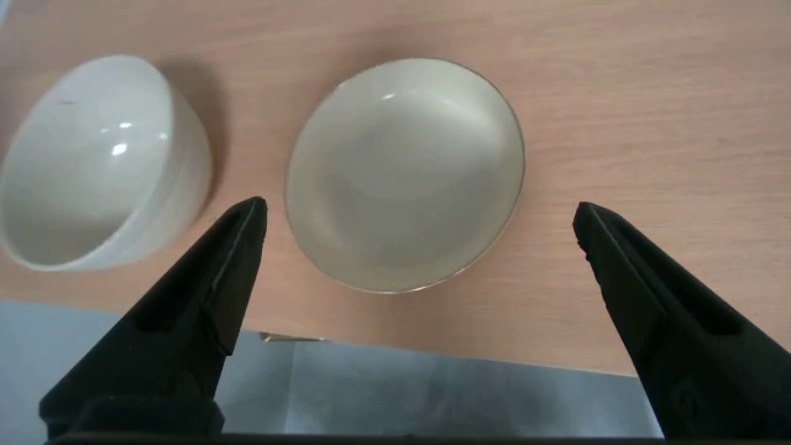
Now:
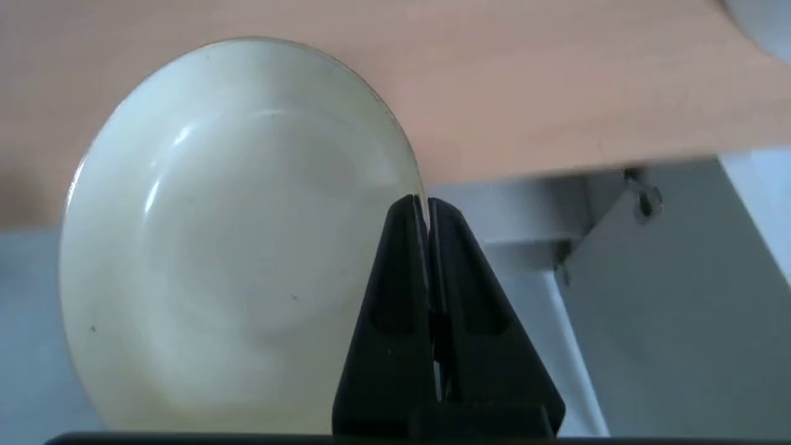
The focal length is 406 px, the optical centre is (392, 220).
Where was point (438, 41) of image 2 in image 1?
[599, 157]
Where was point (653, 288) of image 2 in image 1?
out of view
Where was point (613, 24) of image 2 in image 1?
out of view
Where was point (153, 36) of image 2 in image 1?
[229, 93]
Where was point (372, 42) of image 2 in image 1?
[504, 147]
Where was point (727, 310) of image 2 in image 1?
out of view
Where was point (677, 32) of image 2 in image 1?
out of view
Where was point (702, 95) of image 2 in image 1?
out of view
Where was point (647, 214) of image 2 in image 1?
out of view
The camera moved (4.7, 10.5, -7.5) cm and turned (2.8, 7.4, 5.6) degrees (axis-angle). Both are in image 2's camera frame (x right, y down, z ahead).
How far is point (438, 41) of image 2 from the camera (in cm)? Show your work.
Match in image 1: (599, 157)
Lens distortion: small
With the camera's turn undone = (599, 157) rotated by (-2.8, -7.4, -5.6) degrees = (530, 164)
Parallax in y = 164 - 41 = 123 px
Pixels from centre = 164 - 220 = -56 px
Depth = (focal length · move down - pixels from centre · move ahead) / parallax = (406 · 10.5 - (-56) · (-7.5)) / 123 = (4263 - 420) / 123 = 3843 / 123 = 31.2 cm
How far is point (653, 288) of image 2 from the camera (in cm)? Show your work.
Match in image 1: out of view, so can't triangulate
Depth ≈ 42.6 cm
